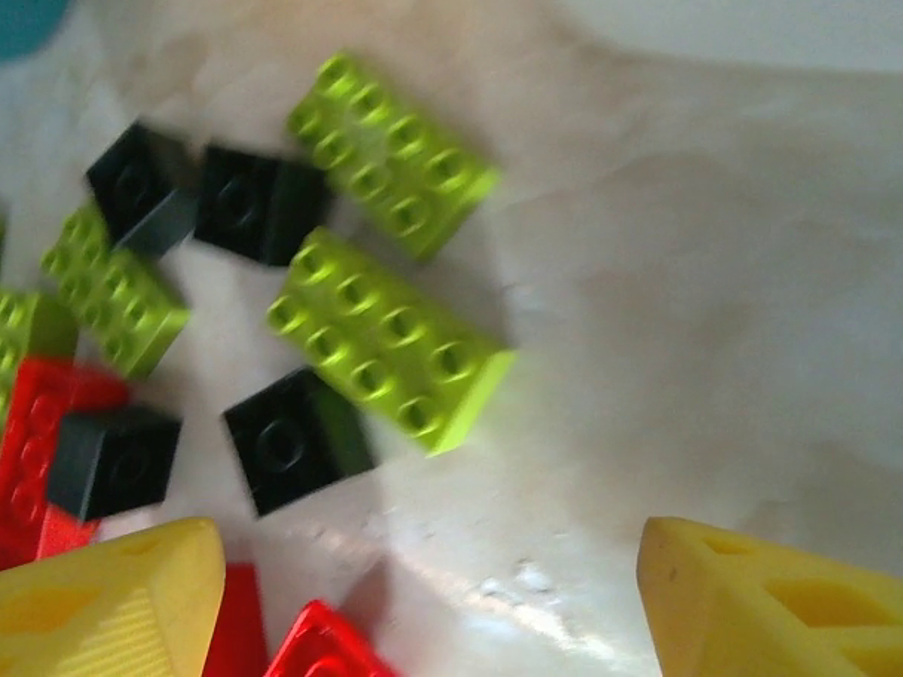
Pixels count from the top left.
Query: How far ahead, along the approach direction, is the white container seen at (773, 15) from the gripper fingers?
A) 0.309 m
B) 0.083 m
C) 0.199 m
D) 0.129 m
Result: B)
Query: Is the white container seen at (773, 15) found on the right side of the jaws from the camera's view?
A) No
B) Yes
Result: B)
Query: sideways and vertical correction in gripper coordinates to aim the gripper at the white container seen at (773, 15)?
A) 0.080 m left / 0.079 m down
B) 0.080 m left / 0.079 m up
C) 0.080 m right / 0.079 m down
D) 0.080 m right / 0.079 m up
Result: D)
